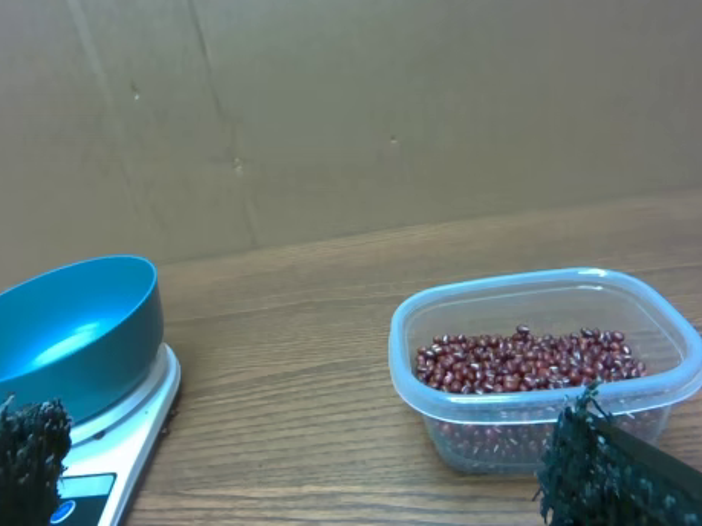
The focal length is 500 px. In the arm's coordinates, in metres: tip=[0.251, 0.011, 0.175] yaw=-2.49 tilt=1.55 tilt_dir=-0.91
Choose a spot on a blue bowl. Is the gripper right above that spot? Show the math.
Blue bowl: at (60, 340)
Going straight down, the gripper lands: below the image
Gap right in the image ≈ -0.262 m
Gap up in the image ≈ 0.290 m
Image right, in the arm's axes = (cos(yaw), sin(yaw)) = (cos(-2.49), sin(-2.49)) = (-0.795, -0.606)
Image up, in the arm's axes = (-sin(yaw), cos(yaw)) = (0.606, -0.795)
Move = gap right × image right + gap up × image up = -0.262 × (-0.795, -0.606) + 0.290 × (0.606, -0.795) = (0.384, -0.072) m
New position = tip + move = (0.251, 0.011) + (0.384, -0.072) = (0.635, -0.061) m
Distance to move = √(0.384² + (-0.072)²) = 0.391 m
Lined up (within 0.02 m)? 0.391 ≥ 0.02, so no
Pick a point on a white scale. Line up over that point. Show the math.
White scale: at (113, 441)
Going straight down, the gripper lands: below the image
Gap right in the image ≈ -0.179 m
Gap up in the image ≈ 0.183 m
Image right, in the arm's axes = (cos(yaw), sin(yaw)) = (cos(-2.49), sin(-2.49)) = (-0.795, -0.606)
Image up, in the arm's axes = (-sin(yaw), cos(yaw)) = (0.606, -0.795)
Move = gap right × image right + gap up × image up = -0.179 × (-0.795, -0.606) + 0.183 × (0.606, -0.795) = (0.253, -0.037) m
New position = tip + move = (0.251, 0.011) + (0.253, -0.037) = (0.504, -0.026) m
Distance to move = √(0.253² + (-0.037)²) = 0.256 m
Lined up already (within 0.02 m)? 0.256 ≥ 0.02, so no
